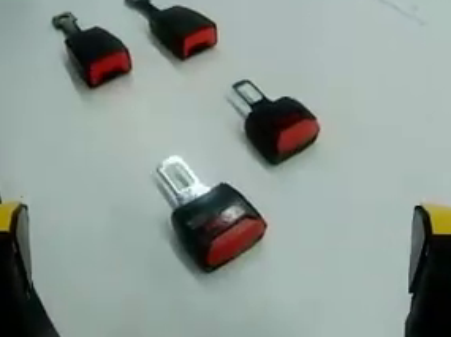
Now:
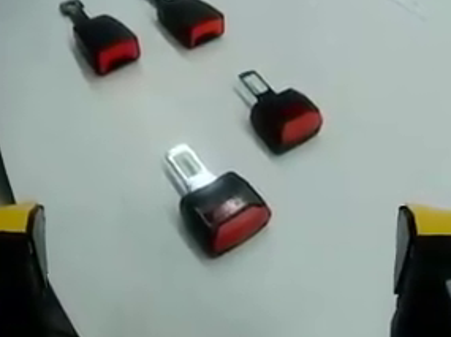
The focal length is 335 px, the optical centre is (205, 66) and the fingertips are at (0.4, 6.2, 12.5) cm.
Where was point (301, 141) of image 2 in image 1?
[298, 150]
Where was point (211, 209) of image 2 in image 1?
[204, 222]
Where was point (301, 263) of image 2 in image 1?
[300, 275]
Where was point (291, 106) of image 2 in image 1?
[287, 115]
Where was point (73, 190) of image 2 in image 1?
[65, 203]
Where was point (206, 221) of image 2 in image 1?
[199, 235]
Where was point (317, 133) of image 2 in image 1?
[314, 141]
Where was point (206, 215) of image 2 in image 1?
[199, 229]
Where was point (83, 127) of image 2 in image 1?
[74, 140]
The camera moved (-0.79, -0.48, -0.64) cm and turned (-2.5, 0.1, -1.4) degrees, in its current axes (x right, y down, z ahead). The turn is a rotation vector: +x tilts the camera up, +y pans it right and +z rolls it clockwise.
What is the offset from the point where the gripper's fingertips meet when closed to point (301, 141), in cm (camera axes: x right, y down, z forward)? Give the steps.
Same point in image 1: (298, 150)
Lens distortion: small
With the camera's turn undone = (298, 150) rotated by (2.5, -0.1, 1.4) degrees = (295, 137)
Parallax in x = 295 - 301 = -6 px, too small to triangulate
Depth by eye ≈ 28.6 cm
Right of the camera ≈ 8.6 cm
Down from the camera ≈ 6.7 cm
From the fingertips = (right, down, depth) - fingertips = (8.6, 6.7, 28.6) - (0.4, 6.2, 12.5) = (8.2, 0.5, 16.1) cm
Between the fingers? no
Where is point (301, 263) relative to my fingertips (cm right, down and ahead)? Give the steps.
Same point in image 1: (300, 275)
Lens distortion: too large to triangulate
Depth by eye ≈ 20.7 cm
Right of the camera ≈ 7.0 cm
Down from the camera ≈ 14.4 cm
From the fingertips = (right, down, depth) - fingertips = (7.0, 14.4, 20.7) - (0.4, 6.2, 12.5) = (6.6, 8.2, 8.2) cm
Between the fingers? no
